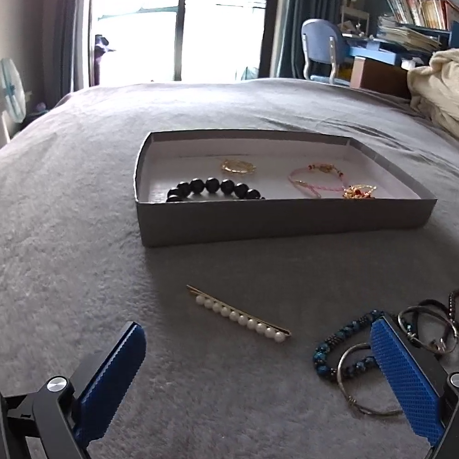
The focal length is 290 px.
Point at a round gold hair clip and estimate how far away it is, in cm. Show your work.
Position in the image: (234, 166)
Endpoints: (221, 165), (255, 168)
Span in pixels = sqrt((255 - 221)**2 + (168 - 165)**2) = 34 px
Real span ~ 4.0 cm
Distance = focal length * real span / span in pixels = 290 * 4.0 / 34 = 34.1 cm
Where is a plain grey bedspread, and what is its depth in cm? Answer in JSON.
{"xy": [23, 273], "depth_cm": 15.4}
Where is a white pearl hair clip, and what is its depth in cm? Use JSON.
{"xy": [208, 302], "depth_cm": 16.0}
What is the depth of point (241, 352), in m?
0.139
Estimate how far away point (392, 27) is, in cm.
104.1
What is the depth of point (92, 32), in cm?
171.3
